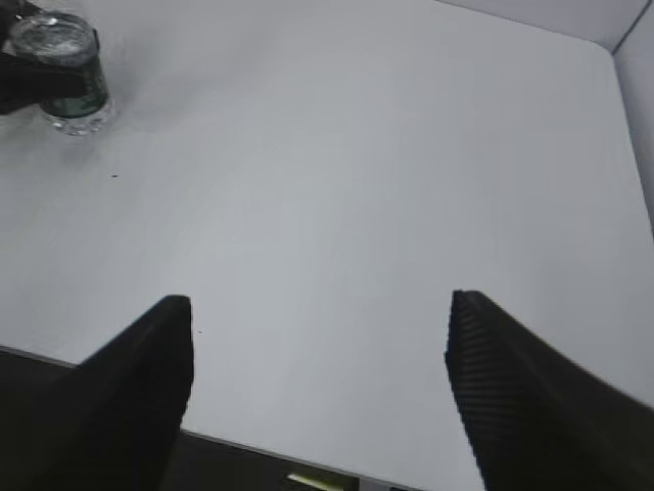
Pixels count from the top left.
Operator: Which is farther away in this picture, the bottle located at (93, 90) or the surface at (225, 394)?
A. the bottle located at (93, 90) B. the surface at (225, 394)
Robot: A. the bottle located at (93, 90)
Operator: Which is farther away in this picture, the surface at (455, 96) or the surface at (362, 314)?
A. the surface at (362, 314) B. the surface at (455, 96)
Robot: B. the surface at (455, 96)
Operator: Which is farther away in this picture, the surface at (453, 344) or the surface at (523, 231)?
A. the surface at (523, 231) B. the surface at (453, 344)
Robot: A. the surface at (523, 231)
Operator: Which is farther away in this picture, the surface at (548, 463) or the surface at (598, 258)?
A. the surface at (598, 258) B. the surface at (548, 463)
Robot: A. the surface at (598, 258)
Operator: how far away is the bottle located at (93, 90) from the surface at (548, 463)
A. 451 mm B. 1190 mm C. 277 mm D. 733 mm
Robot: A. 451 mm
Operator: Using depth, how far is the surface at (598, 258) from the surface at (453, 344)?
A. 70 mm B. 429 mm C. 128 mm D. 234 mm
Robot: B. 429 mm
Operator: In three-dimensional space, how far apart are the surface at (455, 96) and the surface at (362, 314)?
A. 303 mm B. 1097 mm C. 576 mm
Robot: A. 303 mm
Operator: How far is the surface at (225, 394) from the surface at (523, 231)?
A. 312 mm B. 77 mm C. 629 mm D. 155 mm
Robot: A. 312 mm
